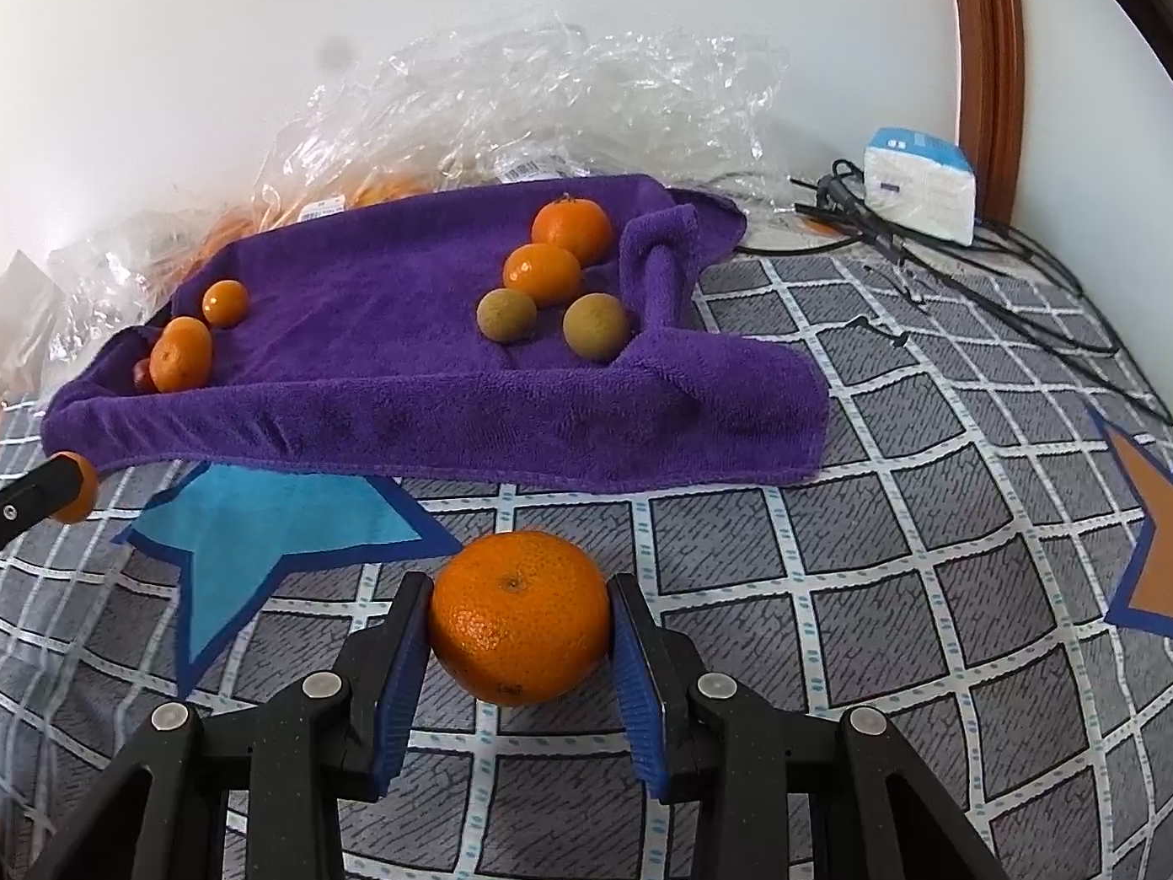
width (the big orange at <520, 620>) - 0.038 m.
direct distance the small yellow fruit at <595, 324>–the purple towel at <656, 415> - 0.059 m.
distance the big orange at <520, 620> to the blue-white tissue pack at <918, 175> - 0.380 m.
